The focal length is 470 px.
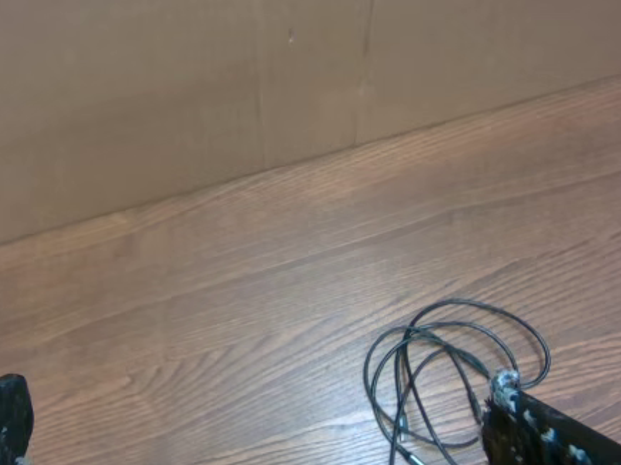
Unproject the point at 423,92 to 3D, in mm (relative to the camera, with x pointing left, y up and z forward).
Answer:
(-163, 206, 701)

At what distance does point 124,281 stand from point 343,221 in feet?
1.06

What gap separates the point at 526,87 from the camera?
77.3 cm

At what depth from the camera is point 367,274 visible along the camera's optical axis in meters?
0.64

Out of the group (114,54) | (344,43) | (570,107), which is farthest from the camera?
(570,107)

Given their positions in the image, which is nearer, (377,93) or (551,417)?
(551,417)

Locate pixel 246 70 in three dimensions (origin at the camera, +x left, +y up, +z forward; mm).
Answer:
(79, 197, 563)

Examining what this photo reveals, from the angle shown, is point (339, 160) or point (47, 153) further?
point (339, 160)

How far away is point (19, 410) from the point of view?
3.34 inches

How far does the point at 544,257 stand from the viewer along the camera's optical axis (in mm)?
656

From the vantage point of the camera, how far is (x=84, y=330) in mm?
593

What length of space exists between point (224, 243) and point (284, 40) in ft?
0.93

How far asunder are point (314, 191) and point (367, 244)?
117 mm

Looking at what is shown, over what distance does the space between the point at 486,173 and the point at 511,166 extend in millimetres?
43

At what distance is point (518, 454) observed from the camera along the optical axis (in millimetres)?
88

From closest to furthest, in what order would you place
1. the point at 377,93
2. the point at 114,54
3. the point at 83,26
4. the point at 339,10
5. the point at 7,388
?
the point at 7,388 → the point at 83,26 → the point at 114,54 → the point at 339,10 → the point at 377,93

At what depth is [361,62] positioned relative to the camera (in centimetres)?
61.5

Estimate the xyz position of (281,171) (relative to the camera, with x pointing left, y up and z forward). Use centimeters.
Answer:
(4.7, 9.5, 72.8)

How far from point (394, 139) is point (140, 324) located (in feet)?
1.57

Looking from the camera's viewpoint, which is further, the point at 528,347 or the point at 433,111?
the point at 433,111

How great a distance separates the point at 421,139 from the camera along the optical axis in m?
0.76

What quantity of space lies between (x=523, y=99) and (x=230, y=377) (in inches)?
25.16

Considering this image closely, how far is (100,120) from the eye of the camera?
0.55 metres
